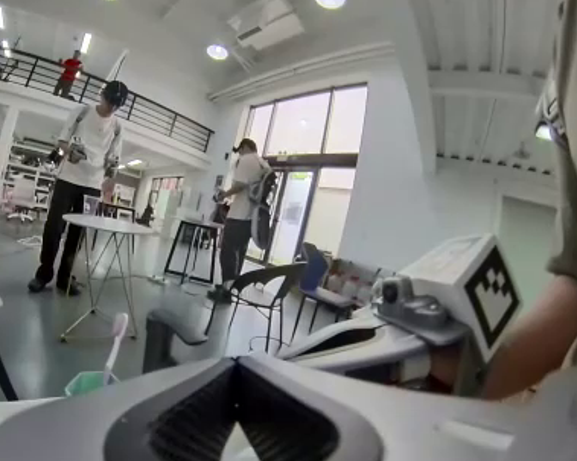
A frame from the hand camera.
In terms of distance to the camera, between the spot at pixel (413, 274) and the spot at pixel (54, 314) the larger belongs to the spot at pixel (54, 314).
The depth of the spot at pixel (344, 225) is 401.7 cm.
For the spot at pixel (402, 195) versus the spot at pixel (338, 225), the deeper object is the spot at pixel (338, 225).
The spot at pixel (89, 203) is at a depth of 99.4 cm.
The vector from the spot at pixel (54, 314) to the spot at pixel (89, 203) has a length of 76.1 cm.
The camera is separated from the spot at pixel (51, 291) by 108.0 cm.
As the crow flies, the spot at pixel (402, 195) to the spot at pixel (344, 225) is 104.7 cm.
